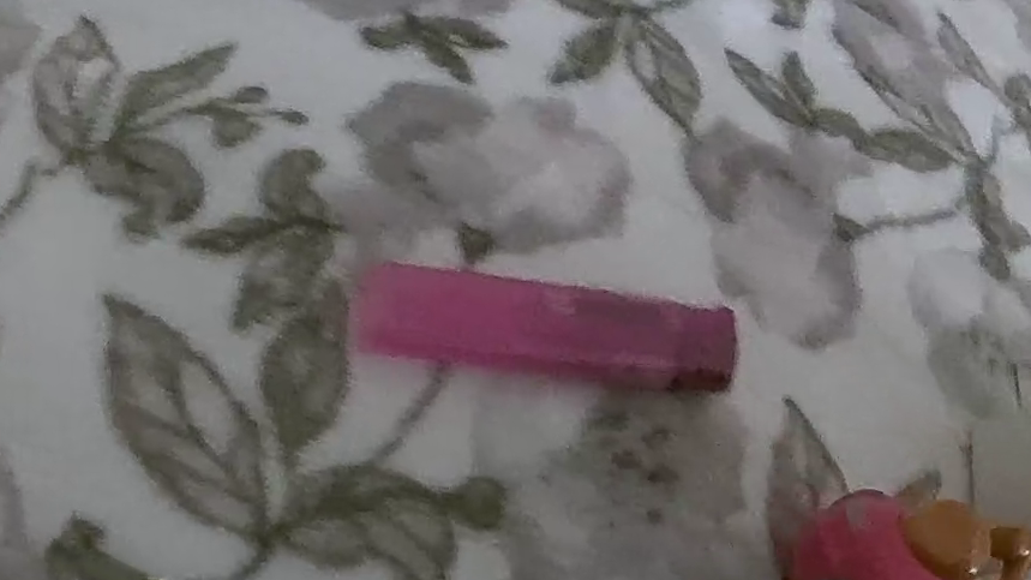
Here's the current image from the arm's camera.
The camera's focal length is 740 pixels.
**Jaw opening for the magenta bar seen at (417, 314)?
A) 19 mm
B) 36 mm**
A

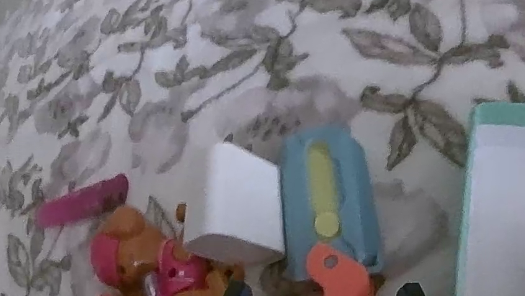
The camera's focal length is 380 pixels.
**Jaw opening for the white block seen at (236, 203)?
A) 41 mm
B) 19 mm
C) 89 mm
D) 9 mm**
A

